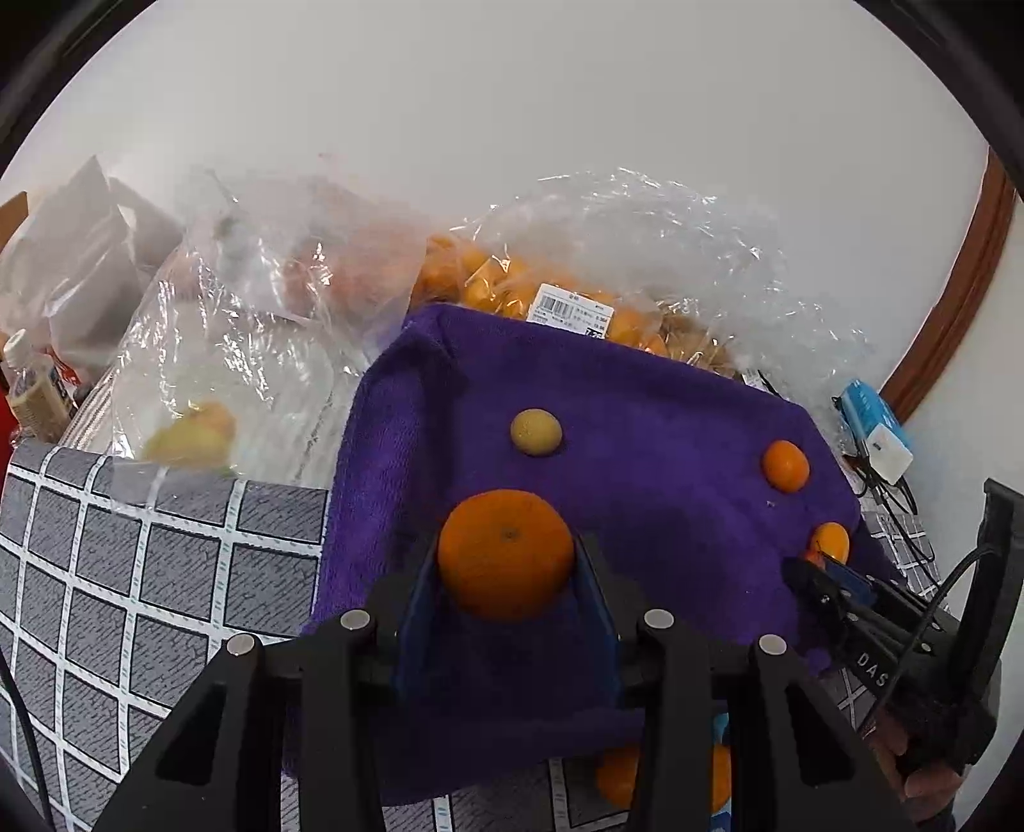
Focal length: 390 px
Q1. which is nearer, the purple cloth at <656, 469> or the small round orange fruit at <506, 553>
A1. small round orange fruit

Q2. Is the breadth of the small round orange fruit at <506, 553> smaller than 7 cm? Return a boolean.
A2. True

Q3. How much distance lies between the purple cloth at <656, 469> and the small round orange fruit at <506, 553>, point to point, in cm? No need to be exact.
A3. 15

